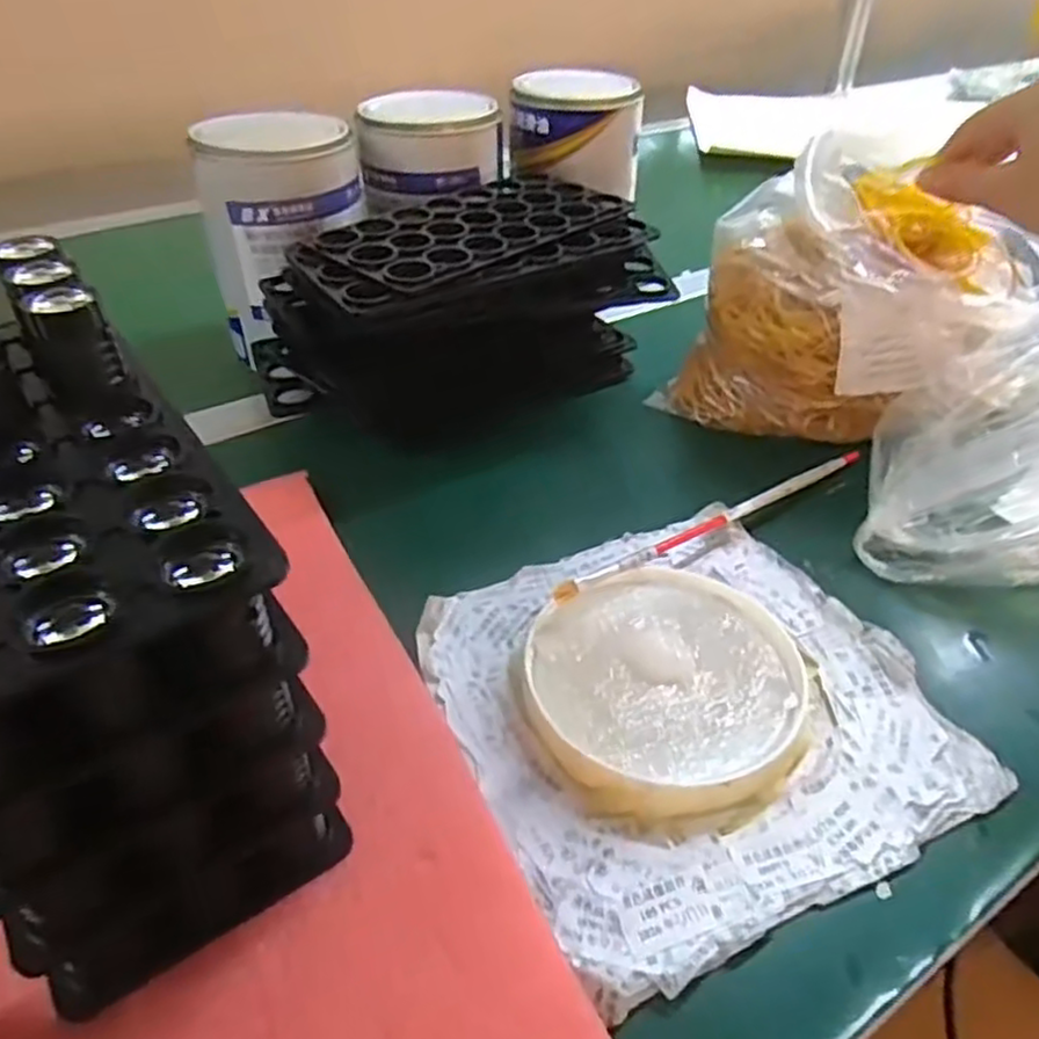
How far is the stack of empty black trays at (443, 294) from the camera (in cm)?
49.3
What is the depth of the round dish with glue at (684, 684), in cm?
34.1
